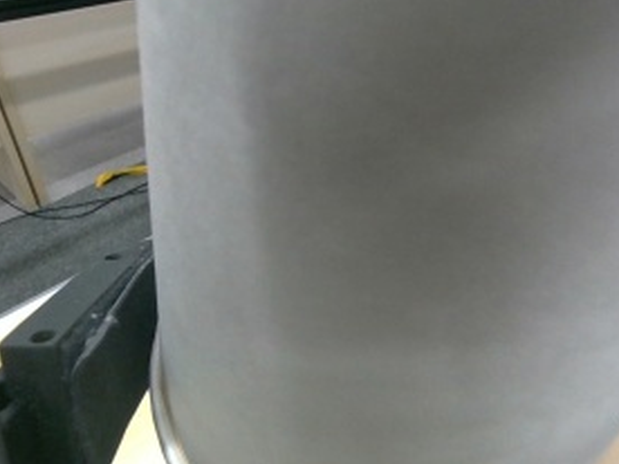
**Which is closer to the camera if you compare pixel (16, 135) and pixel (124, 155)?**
pixel (16, 135)

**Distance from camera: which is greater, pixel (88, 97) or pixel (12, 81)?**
pixel (88, 97)

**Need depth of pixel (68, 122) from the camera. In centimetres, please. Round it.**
151

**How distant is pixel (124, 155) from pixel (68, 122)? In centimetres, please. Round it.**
34

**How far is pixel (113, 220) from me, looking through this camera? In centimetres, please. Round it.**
156

